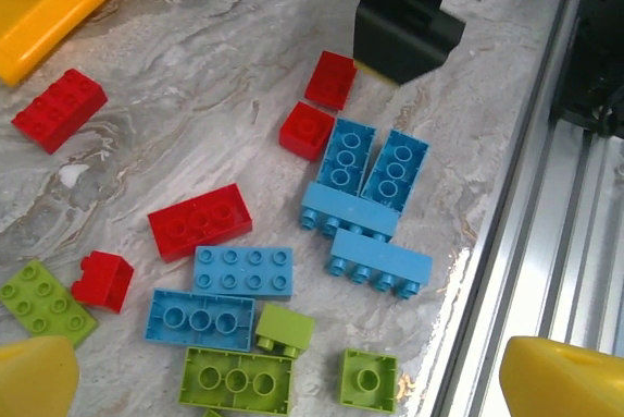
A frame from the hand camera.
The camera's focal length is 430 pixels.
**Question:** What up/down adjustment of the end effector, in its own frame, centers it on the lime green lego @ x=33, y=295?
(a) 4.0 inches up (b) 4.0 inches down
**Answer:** b

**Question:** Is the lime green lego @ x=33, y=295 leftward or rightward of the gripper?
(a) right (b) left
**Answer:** b

